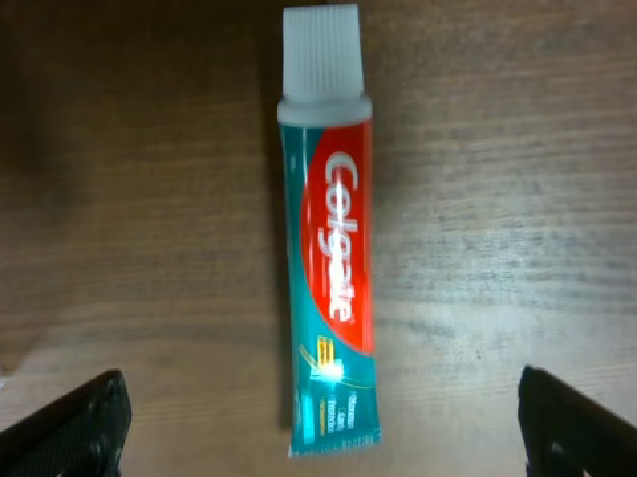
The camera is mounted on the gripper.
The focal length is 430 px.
Seen from the camera, the spot at 483,412 lies at a depth of 164mm.
Seen from the camera, the spot at 199,187 lies at a depth of 120mm.
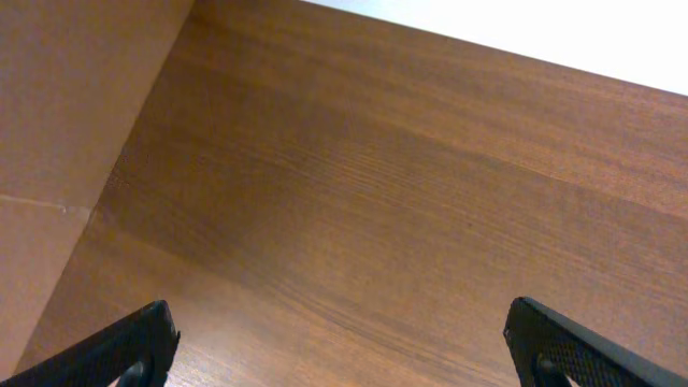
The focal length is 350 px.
Seen from the camera, the spot at 610,83 lies at a depth of 443mm.
Seen from the camera, the spot at 27,248 lies at a depth of 469mm.
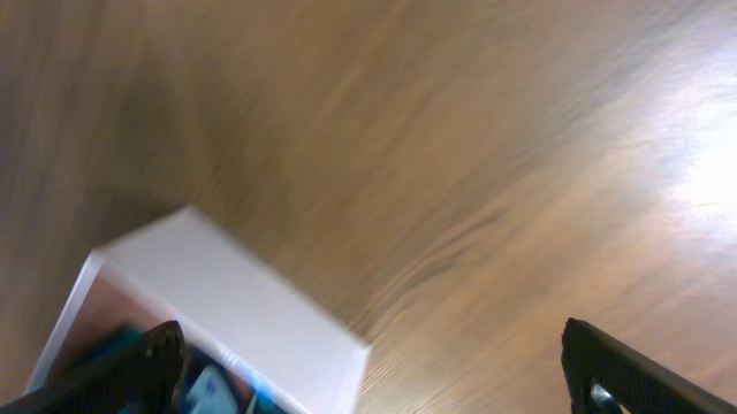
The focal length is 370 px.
Seen from the camera, the spot at 210,64 lies at a depth of 265mm.
Seen from the camera, the spot at 197,98 lies at a depth of 275mm.
